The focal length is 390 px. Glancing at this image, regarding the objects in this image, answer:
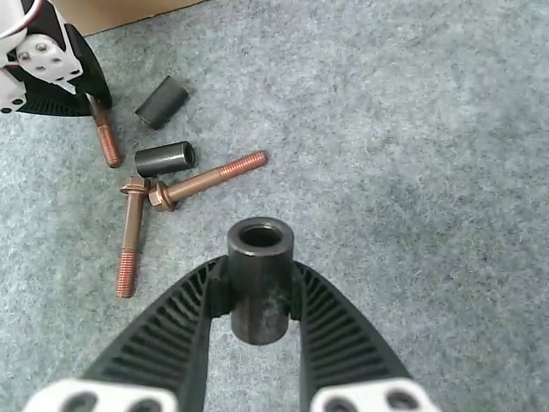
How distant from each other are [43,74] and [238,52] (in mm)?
122

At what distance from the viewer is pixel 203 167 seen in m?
0.252

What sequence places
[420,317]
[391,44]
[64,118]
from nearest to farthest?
[420,317] < [391,44] < [64,118]

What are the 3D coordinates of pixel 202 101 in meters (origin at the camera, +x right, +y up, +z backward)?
(-0.056, 0.072, -0.268)

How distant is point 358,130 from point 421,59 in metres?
0.059

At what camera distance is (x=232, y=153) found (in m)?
0.250

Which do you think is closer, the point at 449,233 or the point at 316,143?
the point at 449,233

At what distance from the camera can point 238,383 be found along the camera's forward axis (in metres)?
0.210

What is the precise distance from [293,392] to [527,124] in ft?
0.627

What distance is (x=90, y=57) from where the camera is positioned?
24.4 centimetres

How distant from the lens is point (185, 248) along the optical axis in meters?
0.239

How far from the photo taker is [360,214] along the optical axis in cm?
22.0

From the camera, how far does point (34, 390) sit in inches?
9.24

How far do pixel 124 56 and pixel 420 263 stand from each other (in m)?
0.258

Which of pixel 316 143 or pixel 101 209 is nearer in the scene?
pixel 316 143

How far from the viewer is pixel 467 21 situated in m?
0.238

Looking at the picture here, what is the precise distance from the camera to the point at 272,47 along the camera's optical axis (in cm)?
26.7

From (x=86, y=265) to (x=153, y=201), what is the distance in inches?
2.59

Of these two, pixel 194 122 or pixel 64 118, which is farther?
pixel 64 118

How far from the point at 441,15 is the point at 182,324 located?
0.244 m

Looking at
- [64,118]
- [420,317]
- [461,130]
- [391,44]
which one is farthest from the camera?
[64,118]

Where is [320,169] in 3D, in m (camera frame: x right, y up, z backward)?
(0.023, 0.022, -0.233)

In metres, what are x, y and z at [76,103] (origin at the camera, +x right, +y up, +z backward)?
(-0.139, 0.069, -0.262)
